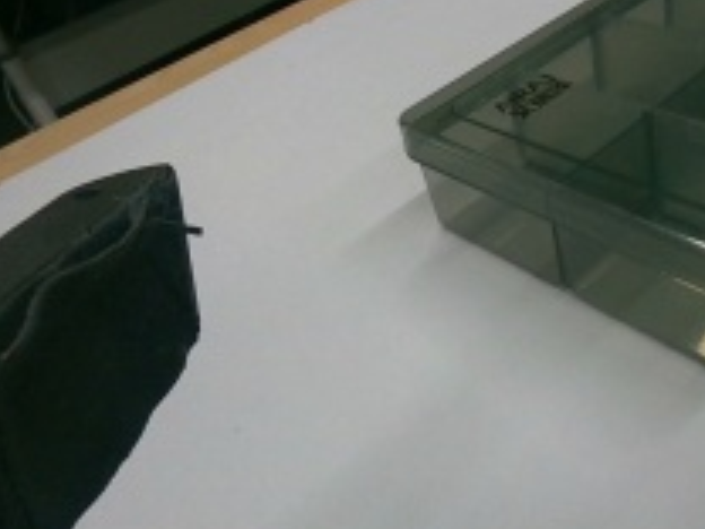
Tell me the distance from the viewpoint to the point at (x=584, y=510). 168mm
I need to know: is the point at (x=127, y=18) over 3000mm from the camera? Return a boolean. false
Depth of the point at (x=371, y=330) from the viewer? 238mm
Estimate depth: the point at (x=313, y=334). 244mm
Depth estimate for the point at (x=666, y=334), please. 191mm
